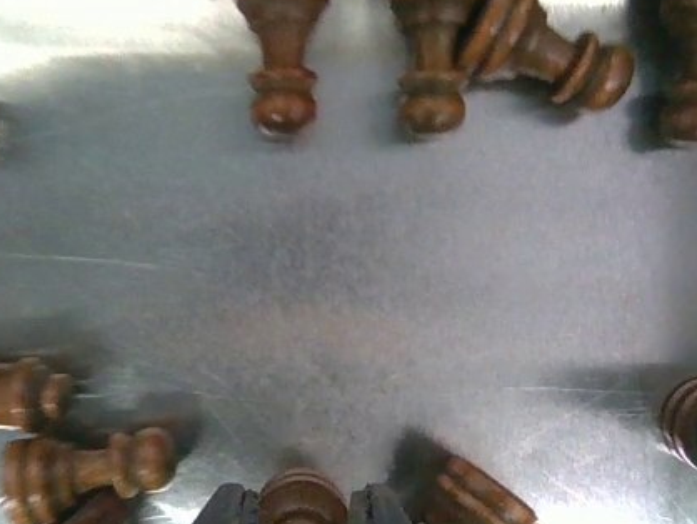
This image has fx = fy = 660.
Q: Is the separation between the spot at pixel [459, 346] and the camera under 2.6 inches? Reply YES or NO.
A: NO.
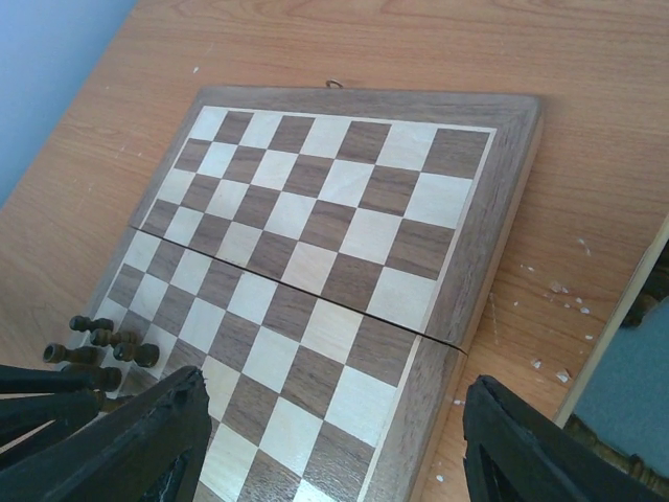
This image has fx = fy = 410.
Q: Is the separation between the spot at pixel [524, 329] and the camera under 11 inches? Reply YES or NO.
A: YES.
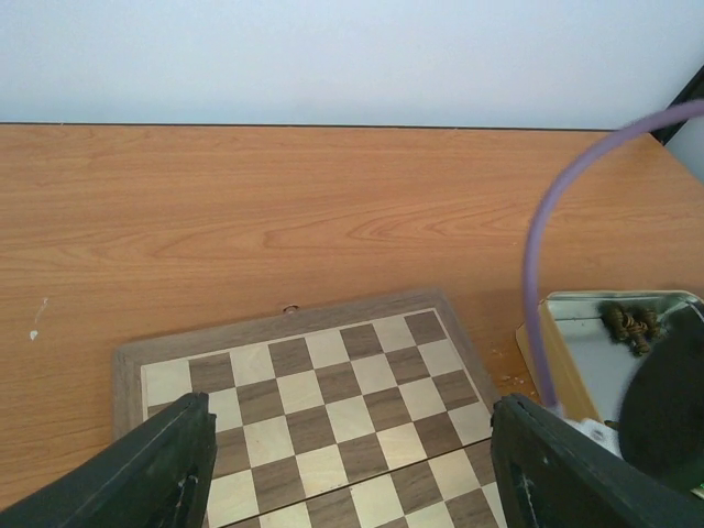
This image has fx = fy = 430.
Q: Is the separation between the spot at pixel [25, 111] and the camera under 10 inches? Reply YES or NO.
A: NO.
